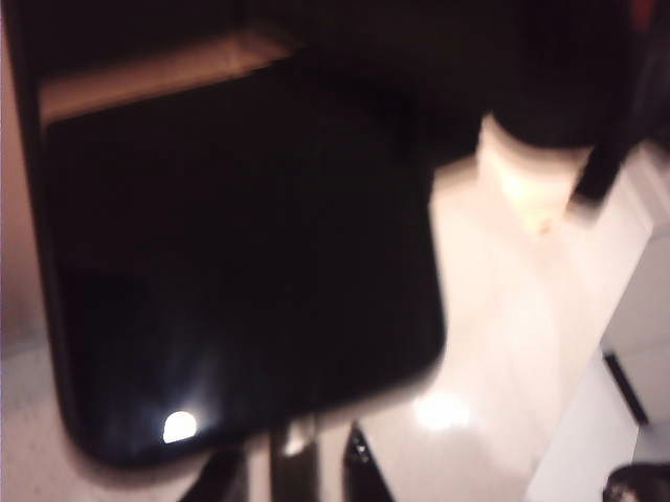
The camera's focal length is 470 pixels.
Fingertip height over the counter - 100 millimeters
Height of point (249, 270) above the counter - 108 millimeters
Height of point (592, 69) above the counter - 167 millimeters
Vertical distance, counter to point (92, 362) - 92 millimeters
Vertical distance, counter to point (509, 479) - 0 millimeters
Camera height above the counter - 180 millimeters
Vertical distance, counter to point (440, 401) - 0 millimeters
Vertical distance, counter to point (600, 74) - 168 millimeters
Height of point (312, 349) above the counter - 109 millimeters
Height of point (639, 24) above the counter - 179 millimeters
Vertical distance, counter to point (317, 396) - 107 millimeters
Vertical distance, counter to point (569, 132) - 157 millimeters
